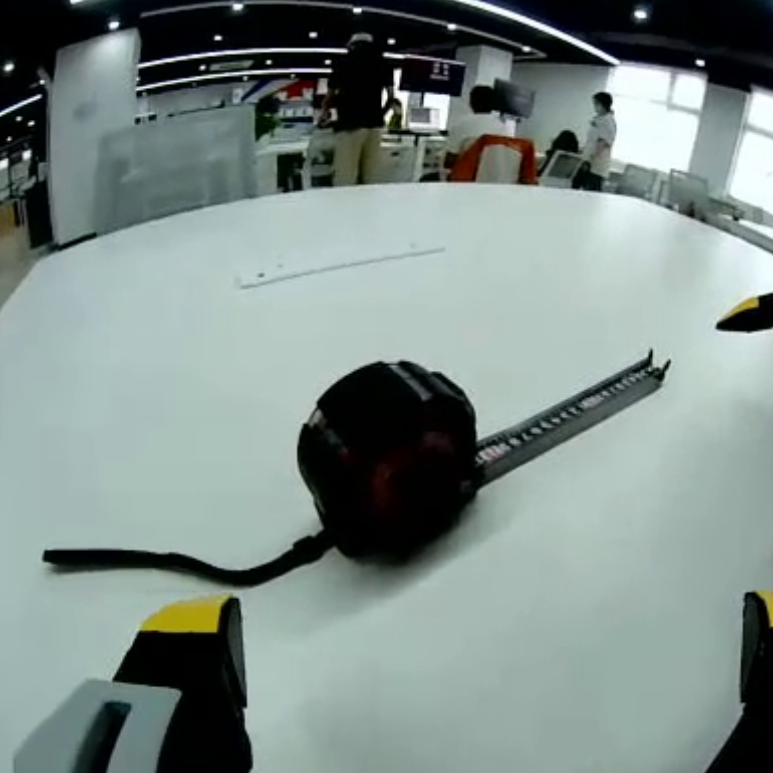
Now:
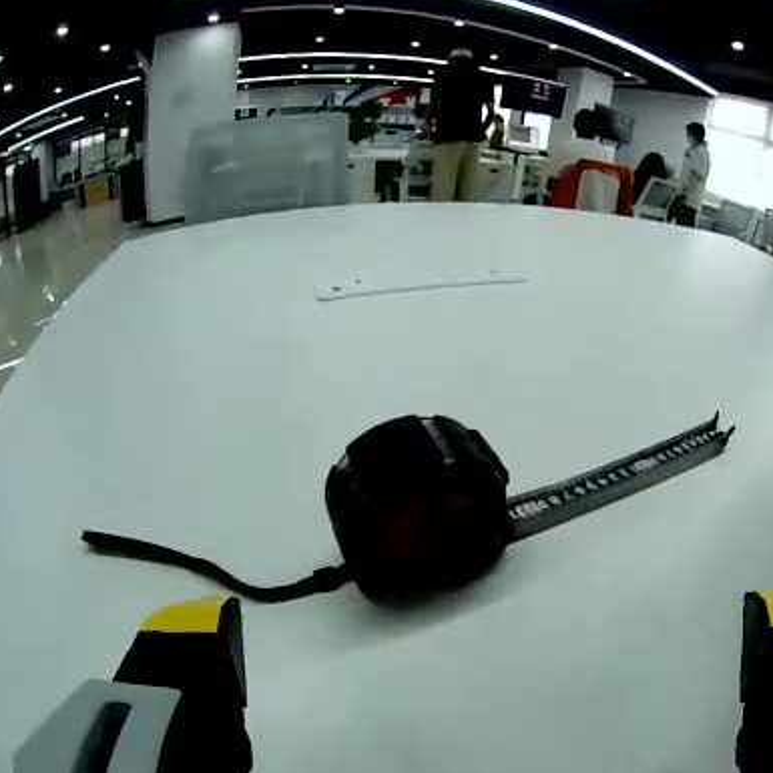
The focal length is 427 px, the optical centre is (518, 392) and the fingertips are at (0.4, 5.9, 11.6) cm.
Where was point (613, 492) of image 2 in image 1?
[566, 431]
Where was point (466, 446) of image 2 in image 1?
[436, 385]
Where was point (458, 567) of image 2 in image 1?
[436, 514]
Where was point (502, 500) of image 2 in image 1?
[473, 439]
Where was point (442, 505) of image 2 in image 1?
[420, 446]
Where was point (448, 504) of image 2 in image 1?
[425, 445]
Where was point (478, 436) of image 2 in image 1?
[442, 377]
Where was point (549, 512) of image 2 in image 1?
[511, 454]
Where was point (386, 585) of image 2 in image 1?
[369, 542]
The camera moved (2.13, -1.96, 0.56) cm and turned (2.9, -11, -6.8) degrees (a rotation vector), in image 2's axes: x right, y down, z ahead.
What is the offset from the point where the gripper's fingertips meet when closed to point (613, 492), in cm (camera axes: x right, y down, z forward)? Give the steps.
Match in image 1: (566, 431)
Lens distortion: too large to triangulate
Estimated depth: about 27.5 cm
Right of the camera: about 6.4 cm
Down from the camera: about 6.7 cm
From the fingertips = (right, down, depth) - fingertips = (6.4, 6.7, 27.5) - (0.4, 5.9, 11.6) = (6.0, 0.8, 15.9) cm
Between the fingers? no
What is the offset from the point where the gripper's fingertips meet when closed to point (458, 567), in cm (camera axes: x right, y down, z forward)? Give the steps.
Match in image 1: (436, 514)
Lens distortion: small
Corrected for the turn = (436, 514) rotated by (-2.9, 11, 6.8) degrees = (503, 529)
Parallax in x = 503 - 458 = 45 px
Pixels from centre = 503 - 518 = -15 px
Depth = (focal length * move right - pixels from centre * move ahead) / parallax = (427 * 2.13 - (-15) * 0.56) / 45 = (909.51 - (-8.4)) / 45 = 917.91 / 45 = 20.4 cm
Right of the camera: about -3.0 cm
Down from the camera: about 8.9 cm
From the fingertips = (right, down, depth) - fingertips = (-3.0, 8.9, 20.4) - (0.4, 5.9, 11.6) = (-3.4, 3.0, 8.8) cm
Between the fingers? no
